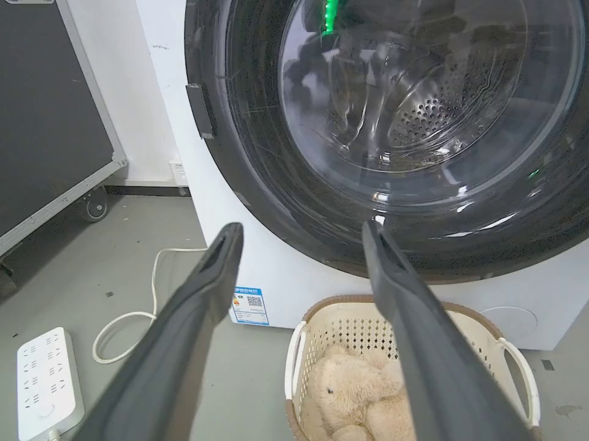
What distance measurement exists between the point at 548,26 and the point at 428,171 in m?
0.192

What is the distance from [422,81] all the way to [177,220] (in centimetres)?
92.8

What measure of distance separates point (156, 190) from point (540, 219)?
123.1 centimetres

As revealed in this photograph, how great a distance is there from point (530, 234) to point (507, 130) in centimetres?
12.6

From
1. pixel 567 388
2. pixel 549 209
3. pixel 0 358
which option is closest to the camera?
pixel 549 209

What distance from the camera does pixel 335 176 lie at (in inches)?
16.29

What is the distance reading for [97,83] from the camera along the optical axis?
0.994m

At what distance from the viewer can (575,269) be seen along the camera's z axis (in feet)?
1.284

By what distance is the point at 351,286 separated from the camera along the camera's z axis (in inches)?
19.61

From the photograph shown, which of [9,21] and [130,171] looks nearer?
[9,21]

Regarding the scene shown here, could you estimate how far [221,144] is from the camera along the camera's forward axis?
0.360 m

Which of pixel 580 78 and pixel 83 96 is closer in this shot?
pixel 580 78

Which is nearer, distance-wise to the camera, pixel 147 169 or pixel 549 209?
pixel 549 209

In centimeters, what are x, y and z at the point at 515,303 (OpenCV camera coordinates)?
(34.7, 13.2, 44.9)

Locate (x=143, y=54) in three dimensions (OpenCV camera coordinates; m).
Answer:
(-0.458, -0.503, 0.904)

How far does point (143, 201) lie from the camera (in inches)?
47.80

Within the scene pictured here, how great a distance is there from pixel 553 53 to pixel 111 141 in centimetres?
122.7

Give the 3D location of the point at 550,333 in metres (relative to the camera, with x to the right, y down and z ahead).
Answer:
(0.433, 0.193, 0.476)

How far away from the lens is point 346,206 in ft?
1.290

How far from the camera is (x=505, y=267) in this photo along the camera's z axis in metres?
0.356

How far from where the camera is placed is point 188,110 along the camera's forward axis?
0.374 meters

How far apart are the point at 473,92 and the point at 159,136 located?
1.014 metres

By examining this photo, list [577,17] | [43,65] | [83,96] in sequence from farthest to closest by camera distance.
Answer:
[83,96] > [43,65] > [577,17]
